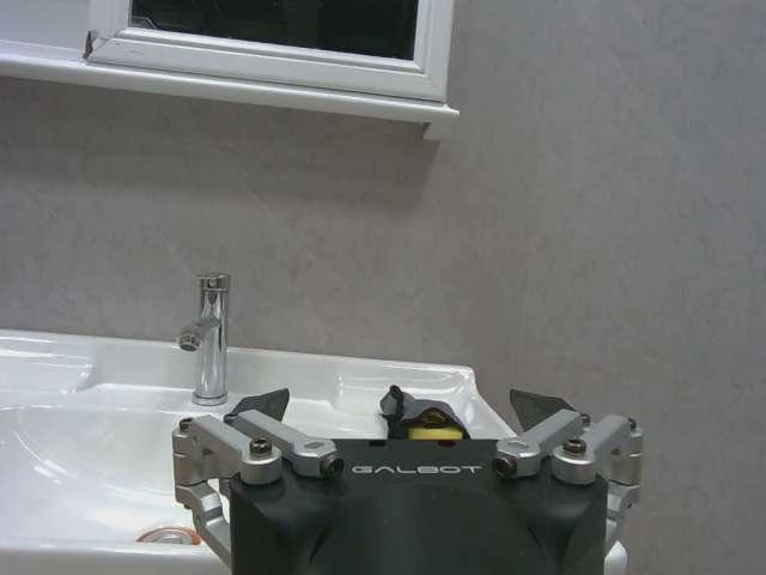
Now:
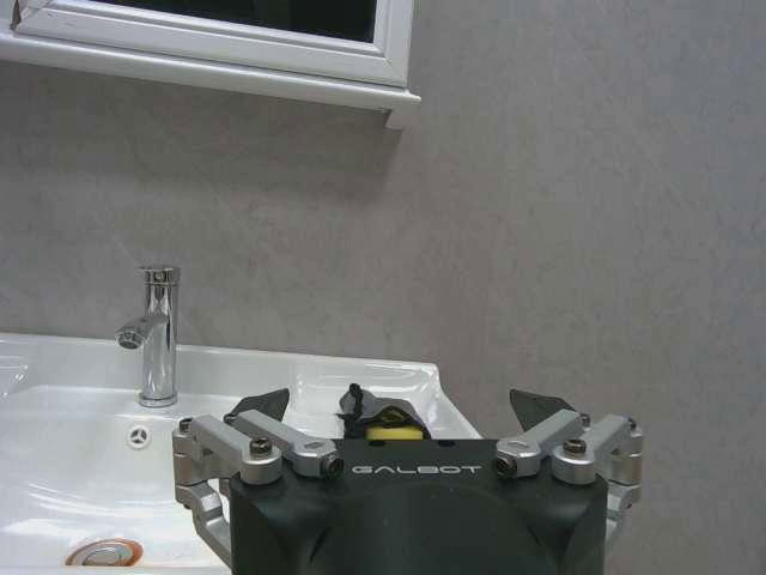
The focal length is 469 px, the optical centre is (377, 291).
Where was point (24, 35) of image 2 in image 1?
[94, 63]
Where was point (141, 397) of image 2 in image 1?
[195, 395]
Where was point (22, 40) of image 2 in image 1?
[92, 67]
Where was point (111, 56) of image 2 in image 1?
[172, 80]
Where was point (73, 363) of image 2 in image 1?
[132, 363]
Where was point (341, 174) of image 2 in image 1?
[381, 184]
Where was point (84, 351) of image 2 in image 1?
[142, 352]
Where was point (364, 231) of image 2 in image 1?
[403, 239]
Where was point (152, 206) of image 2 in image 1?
[204, 217]
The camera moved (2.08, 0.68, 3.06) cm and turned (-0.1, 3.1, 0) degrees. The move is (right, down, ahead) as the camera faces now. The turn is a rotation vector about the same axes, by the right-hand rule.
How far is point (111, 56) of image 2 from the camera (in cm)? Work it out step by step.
Match in image 1: (172, 80)
Lens distortion: small
With the camera's turn undone = (172, 80) rotated by (0.1, -3.1, 0) degrees = (141, 74)
Shift in x = 141 − 111 = 30 px
Pixels from centre = 141 − 377 = -236 px
Depth = (focal length × move right − pixels from centre × move ahead) / shift = (469 × 2.08 − (-236) × 3.06) / 30 = (975.52 − (-722.16)) / 30 = 1697.68 / 30 = 56.6 cm
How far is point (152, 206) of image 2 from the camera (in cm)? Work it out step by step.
Match in image 1: (204, 217)
Lens distortion: small
With the camera's turn undone = (204, 217) rotated by (0.1, -3.1, 0) degrees = (175, 215)
Shift in x = 175 − 152 = 23 px
Pixels from centre = 175 − 377 = -202 px
Depth = (focal length × move right − pixels from centre × move ahead) / shift = (469 × 2.08 − (-202) × 3.06) / 23 = (975.52 − (-618.12)) / 23 = 1593.64 / 23 = 69.3 cm
